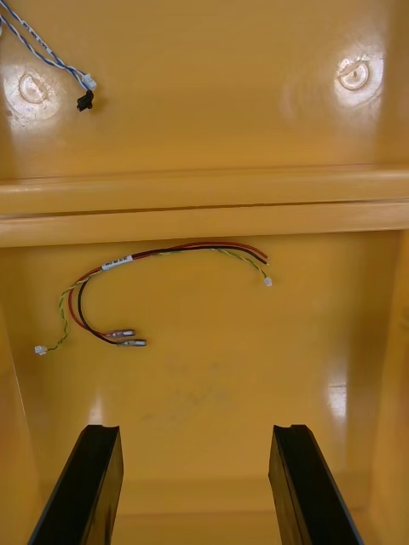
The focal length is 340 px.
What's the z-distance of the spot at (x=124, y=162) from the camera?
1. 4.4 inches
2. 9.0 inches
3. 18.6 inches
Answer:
2
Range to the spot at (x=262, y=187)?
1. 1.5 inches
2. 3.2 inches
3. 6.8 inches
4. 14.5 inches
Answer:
3
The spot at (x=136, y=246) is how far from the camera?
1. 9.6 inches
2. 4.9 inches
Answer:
1
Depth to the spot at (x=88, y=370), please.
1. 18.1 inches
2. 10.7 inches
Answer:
2
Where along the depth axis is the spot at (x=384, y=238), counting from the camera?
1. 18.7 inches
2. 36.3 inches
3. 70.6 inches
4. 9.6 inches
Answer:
4
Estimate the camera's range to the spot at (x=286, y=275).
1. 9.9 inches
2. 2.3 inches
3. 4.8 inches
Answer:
1
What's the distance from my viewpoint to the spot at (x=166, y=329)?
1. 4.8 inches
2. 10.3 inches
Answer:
2
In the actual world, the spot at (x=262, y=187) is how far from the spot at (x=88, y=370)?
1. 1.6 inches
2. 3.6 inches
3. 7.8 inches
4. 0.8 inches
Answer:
3
